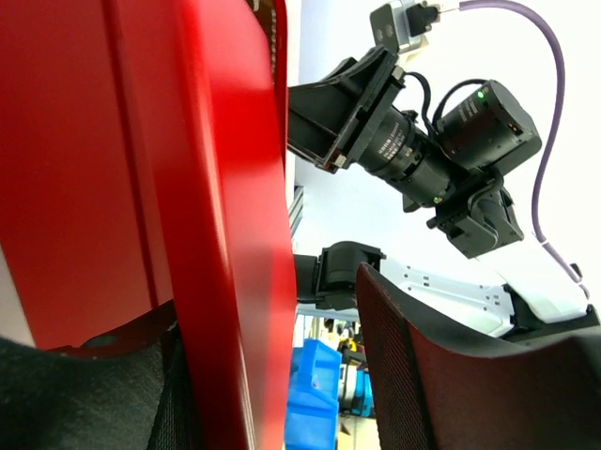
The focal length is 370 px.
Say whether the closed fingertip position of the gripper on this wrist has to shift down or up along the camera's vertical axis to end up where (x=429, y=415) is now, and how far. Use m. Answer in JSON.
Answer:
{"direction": "down", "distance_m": 0.018}

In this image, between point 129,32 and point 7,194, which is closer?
point 129,32

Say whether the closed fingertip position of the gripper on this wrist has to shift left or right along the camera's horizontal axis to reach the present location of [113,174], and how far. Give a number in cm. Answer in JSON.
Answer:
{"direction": "left", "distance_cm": 5.1}

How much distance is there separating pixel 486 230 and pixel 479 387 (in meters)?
0.330

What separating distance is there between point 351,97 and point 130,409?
0.882 feet

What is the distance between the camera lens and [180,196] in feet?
0.242

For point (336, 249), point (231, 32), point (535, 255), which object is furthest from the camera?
point (336, 249)

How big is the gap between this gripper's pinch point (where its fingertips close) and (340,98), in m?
0.183

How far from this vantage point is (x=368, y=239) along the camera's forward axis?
834mm

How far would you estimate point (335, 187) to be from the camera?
0.797m

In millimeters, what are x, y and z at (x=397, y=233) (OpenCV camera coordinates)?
(213, 15, 817)

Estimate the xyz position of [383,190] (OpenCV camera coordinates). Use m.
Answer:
(0.174, -0.077, 0.783)

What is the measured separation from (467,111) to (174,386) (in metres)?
0.300

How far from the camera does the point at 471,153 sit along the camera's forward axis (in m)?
0.309

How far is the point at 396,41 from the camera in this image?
1.001ft

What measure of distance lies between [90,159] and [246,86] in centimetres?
5.3

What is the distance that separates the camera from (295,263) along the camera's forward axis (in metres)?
0.508

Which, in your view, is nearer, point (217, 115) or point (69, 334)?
point (217, 115)

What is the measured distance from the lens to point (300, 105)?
0.920 ft

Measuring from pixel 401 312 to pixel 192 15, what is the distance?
0.081 m

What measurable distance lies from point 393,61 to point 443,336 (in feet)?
0.810

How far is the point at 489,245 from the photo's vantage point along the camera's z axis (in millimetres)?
359

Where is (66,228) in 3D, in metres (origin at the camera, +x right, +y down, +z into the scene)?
(-0.074, 0.000, 0.115)

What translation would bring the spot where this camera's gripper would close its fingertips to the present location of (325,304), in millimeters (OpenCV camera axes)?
(35, 85, 345)

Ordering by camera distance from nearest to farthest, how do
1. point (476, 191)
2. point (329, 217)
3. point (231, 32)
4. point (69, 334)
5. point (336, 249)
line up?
point (231, 32) < point (69, 334) < point (476, 191) < point (336, 249) < point (329, 217)

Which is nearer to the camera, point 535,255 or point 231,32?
point 231,32

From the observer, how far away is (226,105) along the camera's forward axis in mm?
91
